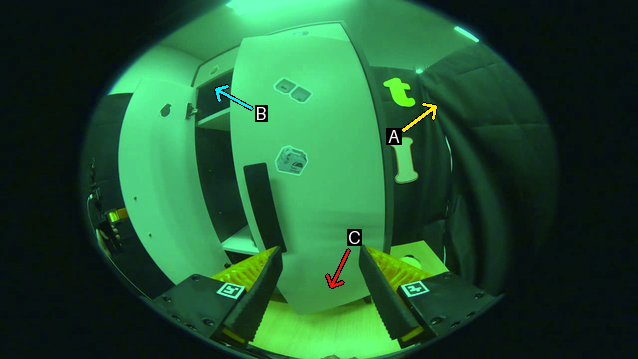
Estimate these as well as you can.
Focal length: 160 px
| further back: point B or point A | Point A |
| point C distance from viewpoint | 338 mm |
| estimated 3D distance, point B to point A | 1154 mm |
